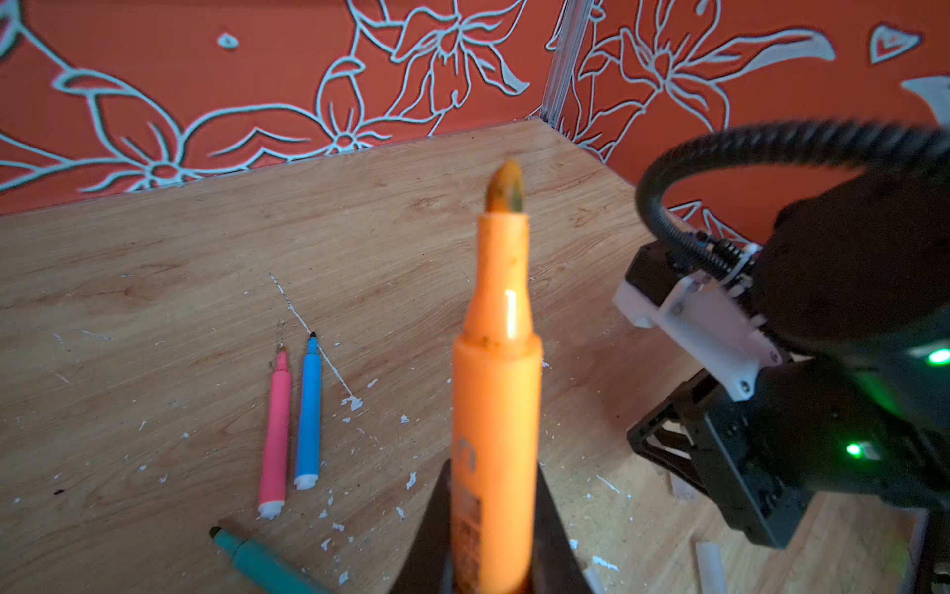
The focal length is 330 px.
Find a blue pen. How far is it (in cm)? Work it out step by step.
Location: (308, 411)
Edge pixels: (305, 489), (316, 336)
Apparent size = sqrt((316 - 305)**2 + (489 - 336)**2) = 153 px
Real size ~ 11.8 cm
Depth = focal length * real size / apparent size = 330 * 11.8 / 153 = 25.5 cm
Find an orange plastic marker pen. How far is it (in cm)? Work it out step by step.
Location: (496, 411)
Edge pixels: (452, 375), (541, 379)
Apparent size = sqrt((541 - 452)**2 + (379 - 375)**2) = 89 px
Real size ~ 1.4 cm
Depth = focal length * real size / apparent size = 330 * 1.4 / 89 = 5.2 cm
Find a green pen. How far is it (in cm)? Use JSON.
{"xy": [258, 561], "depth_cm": 20.3}
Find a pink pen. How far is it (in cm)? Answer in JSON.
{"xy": [275, 437], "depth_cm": 24.7}
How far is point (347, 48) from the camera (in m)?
0.467
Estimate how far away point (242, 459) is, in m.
0.246
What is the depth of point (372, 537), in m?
0.229
